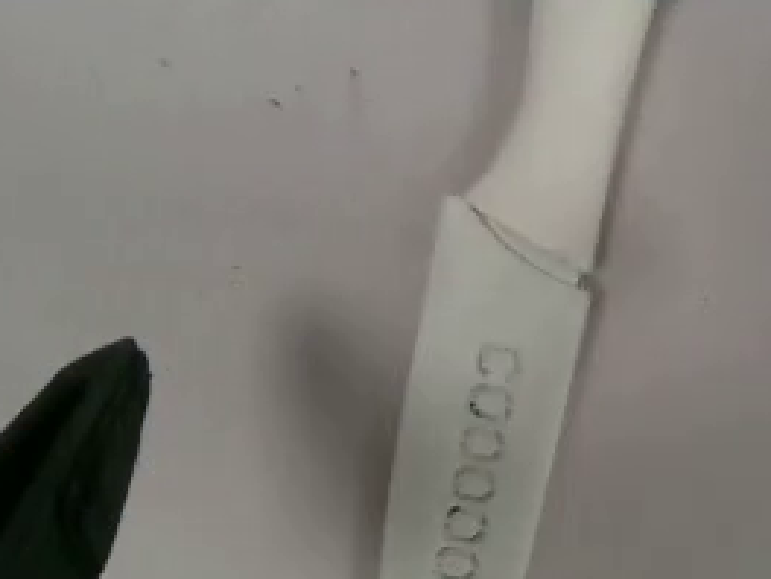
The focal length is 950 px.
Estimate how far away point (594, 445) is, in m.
0.151
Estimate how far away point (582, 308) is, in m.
0.140
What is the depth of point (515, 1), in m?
0.136
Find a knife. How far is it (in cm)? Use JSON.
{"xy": [521, 229], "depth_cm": 13.9}
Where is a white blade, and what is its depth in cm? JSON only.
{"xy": [506, 296], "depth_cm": 14.1}
